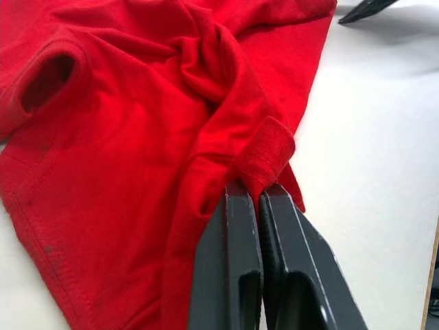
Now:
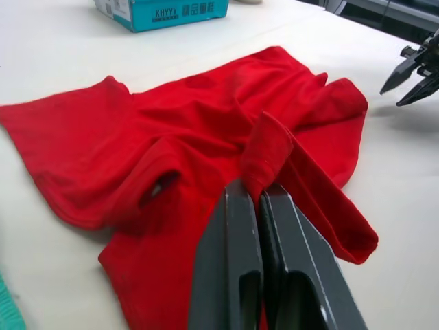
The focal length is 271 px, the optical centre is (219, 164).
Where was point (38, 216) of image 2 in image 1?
out of view
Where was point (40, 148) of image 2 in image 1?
out of view
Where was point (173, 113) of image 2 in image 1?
[95, 14]
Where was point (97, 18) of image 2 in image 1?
out of view
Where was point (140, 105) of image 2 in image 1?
[56, 9]
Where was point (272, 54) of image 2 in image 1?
out of view
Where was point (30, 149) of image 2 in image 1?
out of view
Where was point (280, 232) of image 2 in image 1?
on the gripper
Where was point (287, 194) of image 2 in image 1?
on the gripper
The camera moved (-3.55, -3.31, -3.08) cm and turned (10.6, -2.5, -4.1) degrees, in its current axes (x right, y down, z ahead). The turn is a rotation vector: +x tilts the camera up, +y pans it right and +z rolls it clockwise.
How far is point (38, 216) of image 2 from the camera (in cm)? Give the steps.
In image 1: out of view, so can't triangulate
Estimated depth ≈ 18.5 cm
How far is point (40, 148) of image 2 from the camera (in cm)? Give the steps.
In image 1: out of view, so can't triangulate
Estimated depth ≈ 21.8 cm
